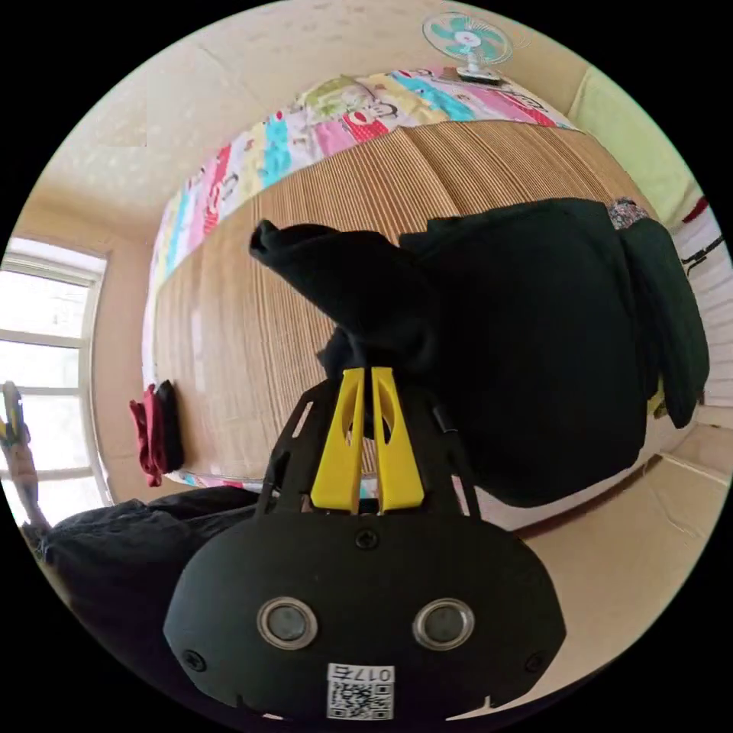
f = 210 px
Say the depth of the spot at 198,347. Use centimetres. 54.9 cm
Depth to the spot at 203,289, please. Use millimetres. 548 mm
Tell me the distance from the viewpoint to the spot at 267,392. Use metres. 0.462 m
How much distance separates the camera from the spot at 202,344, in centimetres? 54.2 cm
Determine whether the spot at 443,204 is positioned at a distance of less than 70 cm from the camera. yep
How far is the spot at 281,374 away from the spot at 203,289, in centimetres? 45.9 cm
